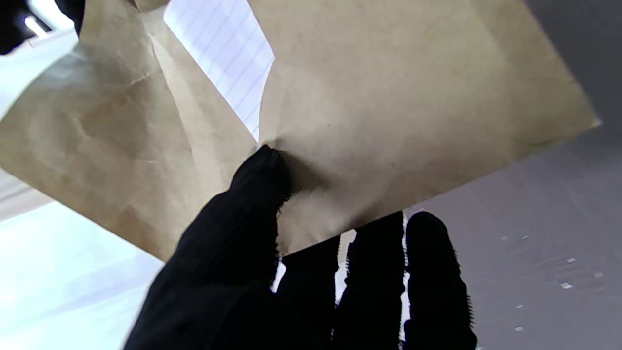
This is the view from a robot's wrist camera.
Please report how much more distance separates the camera from pixel (x=571, y=320) than from pixel (x=567, y=62). Answer in mm. -> 64
Next: pixel (x=318, y=166) or pixel (x=105, y=281), which is closer to the camera? -> pixel (x=318, y=166)
If you measured straight from pixel (x=571, y=320) to pixel (x=567, y=62) with a ruler, what would you get, in mm? -> 231
please estimate depth for pixel (x=96, y=303)
Answer in mm. -> 443
Which of these is closer to the viewer: pixel (x=503, y=196) or pixel (x=580, y=166)? -> pixel (x=580, y=166)
In three-dimensional space, how far apart are pixel (x=318, y=166) and pixel (x=105, y=281), in mm? -> 542
How far is pixel (x=503, y=196) located from pixel (x=96, y=303), in mm? -> 629
